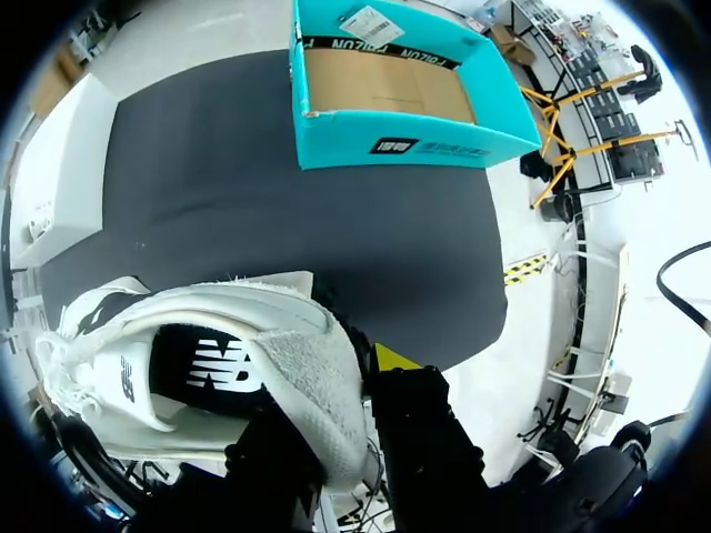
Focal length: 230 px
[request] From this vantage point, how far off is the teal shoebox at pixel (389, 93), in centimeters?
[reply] The depth of the teal shoebox at pixel (389, 93) is 36.3cm.
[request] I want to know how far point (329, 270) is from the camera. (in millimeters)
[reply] The estimated depth of point (329, 270) from the camera is 353mm.
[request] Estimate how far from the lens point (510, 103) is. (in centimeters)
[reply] Point (510, 103) is at a depth of 31.2cm.
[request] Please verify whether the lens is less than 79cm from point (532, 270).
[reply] no
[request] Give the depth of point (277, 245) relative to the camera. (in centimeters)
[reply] From where the picture was taken, point (277, 245) is about 33.1cm away.
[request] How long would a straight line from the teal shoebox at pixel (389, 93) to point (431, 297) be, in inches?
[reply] The segment joining the teal shoebox at pixel (389, 93) and point (431, 297) has a length of 15.5in.
